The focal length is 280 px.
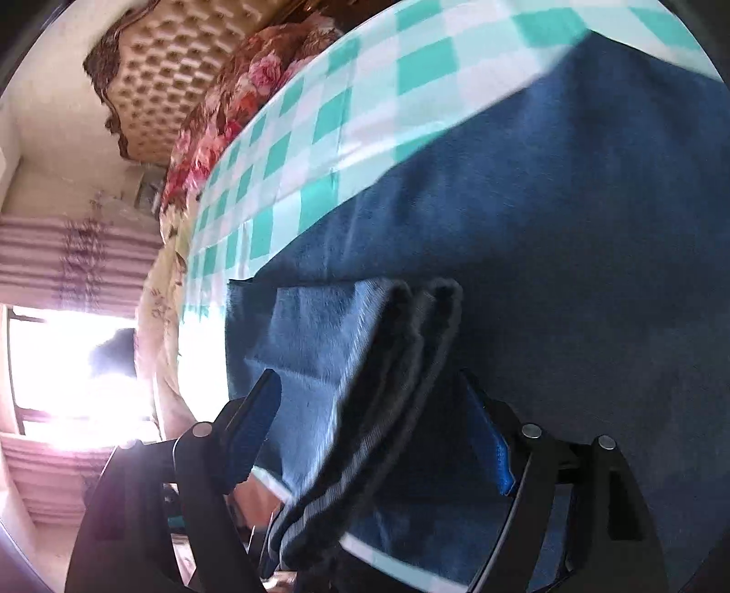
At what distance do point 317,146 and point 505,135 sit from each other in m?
0.204

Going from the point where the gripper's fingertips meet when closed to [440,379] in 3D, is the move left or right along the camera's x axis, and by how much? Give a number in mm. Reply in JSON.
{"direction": "right", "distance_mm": 34}

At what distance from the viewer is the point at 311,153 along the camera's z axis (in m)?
0.255

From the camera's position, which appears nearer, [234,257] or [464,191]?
[464,191]

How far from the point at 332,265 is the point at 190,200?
30.99 inches

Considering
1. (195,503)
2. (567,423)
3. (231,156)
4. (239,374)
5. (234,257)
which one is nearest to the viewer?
(195,503)

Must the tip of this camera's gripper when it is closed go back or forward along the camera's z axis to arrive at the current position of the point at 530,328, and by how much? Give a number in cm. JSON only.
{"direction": "back", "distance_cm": 2.5}

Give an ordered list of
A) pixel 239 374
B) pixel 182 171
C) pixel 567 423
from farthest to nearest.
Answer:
pixel 182 171
pixel 239 374
pixel 567 423

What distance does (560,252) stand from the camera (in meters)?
0.095

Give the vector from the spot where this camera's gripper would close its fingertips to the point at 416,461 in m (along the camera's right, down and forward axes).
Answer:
(0.025, 0.049, 0.003)

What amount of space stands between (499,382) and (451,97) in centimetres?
18.0

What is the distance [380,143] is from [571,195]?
14.8 centimetres

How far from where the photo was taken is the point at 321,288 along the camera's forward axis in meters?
0.188

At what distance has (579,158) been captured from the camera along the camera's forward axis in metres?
0.082

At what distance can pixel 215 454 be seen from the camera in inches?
2.62

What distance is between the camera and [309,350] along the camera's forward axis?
0.193 m

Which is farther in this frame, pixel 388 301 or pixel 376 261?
pixel 376 261

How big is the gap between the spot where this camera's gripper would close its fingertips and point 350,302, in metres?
0.054

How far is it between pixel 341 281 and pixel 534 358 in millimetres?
125

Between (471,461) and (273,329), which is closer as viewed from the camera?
(471,461)

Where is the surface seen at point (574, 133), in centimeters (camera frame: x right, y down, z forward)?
(8.9, -7.3, 8.0)

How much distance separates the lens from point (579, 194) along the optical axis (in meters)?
0.086

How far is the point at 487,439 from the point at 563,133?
5.00 inches

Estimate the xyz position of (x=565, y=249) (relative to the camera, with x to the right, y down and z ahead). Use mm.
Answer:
(81, -22, 93)

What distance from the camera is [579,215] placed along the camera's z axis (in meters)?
0.087

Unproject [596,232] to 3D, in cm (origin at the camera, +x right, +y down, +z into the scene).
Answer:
(9.2, -2.8, 8.3)

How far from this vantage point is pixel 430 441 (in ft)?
0.425
